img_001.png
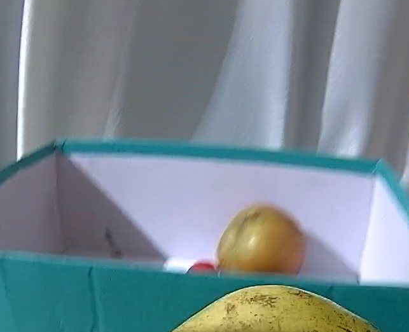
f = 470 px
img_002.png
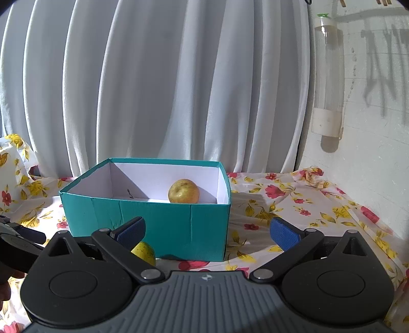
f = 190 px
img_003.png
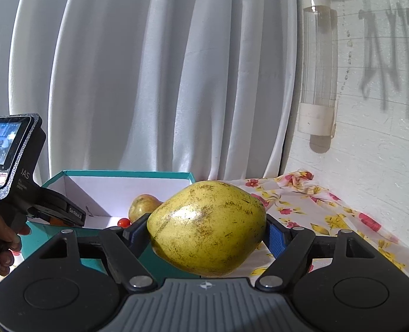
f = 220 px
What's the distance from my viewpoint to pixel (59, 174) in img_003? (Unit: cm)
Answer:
39.2
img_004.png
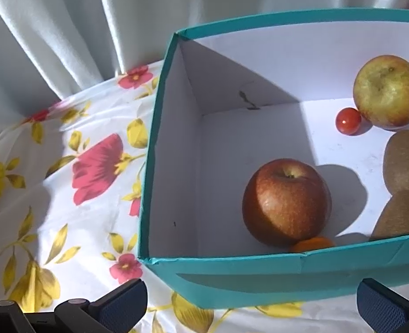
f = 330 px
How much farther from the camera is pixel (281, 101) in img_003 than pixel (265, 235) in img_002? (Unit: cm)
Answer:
30.5
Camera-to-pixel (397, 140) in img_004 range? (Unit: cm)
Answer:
24.2
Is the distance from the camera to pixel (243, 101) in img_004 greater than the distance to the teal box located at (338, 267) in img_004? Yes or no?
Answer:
Yes.
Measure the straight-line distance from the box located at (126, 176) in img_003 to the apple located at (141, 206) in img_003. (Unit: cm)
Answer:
7.5
